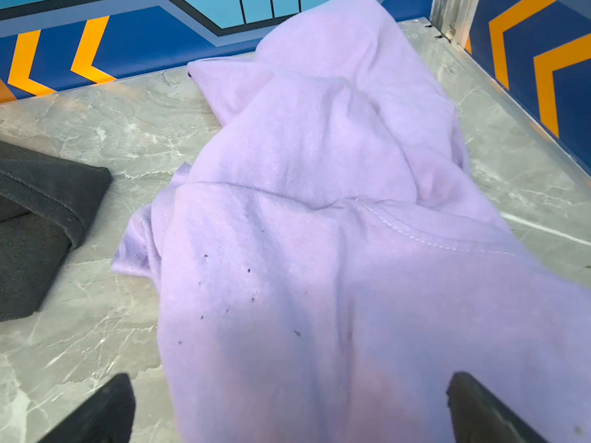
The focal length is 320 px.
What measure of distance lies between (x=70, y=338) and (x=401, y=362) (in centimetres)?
19.9

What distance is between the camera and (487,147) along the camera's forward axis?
25.8cm

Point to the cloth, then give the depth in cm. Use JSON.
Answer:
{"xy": [314, 227], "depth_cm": 16.3}

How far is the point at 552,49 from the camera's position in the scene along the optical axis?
30.3 centimetres

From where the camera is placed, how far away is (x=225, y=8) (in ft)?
1.261

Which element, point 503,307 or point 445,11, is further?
point 445,11

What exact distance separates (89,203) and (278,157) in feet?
0.551

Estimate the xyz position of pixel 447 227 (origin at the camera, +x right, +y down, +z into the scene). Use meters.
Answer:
(0.079, 0.002, 0.167)

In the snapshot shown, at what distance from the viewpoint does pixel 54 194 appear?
0.707 ft

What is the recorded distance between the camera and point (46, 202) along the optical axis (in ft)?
0.685

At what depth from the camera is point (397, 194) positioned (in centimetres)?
19.3

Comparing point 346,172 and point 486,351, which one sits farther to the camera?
point 346,172

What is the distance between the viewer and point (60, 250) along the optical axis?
229 millimetres

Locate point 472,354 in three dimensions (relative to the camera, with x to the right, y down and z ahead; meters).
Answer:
(0.069, 0.048, 0.127)

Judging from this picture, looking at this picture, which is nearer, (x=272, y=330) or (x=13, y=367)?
(x=272, y=330)

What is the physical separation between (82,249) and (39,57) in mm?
304

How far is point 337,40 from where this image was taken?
28.7 cm

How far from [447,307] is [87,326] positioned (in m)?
0.213
